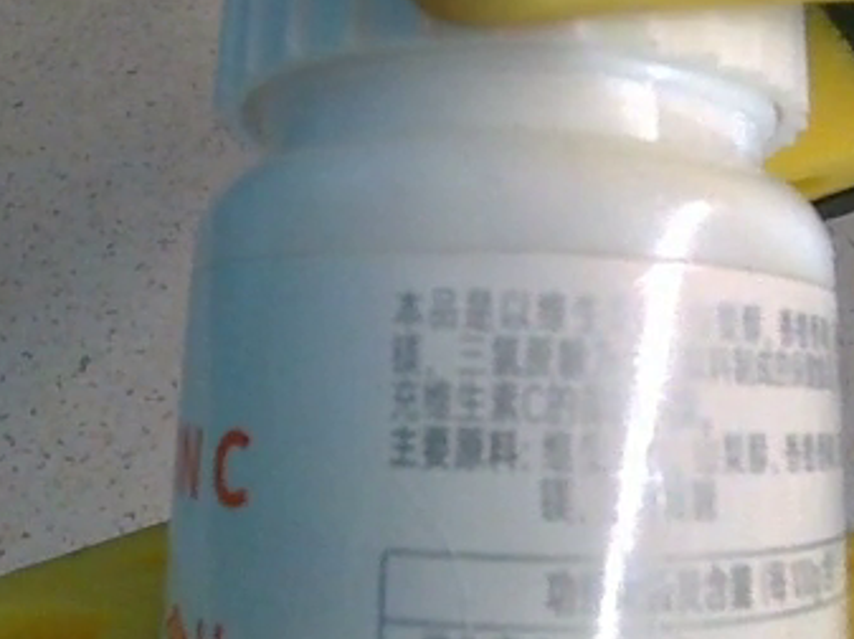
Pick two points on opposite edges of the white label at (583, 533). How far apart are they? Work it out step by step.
True size ≈ 4.0 cm
Endpoints: (173, 533), (842, 533)
Apparent size = 842 − 173 = 669 px
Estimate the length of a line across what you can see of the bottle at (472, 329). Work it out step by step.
True size ≈ 4.0 cm
Endpoints: (188, 329), (834, 329)
Apparent size = 834 − 188 = 646 px
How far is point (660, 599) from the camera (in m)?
0.050
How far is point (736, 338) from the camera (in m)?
0.055
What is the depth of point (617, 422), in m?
0.051
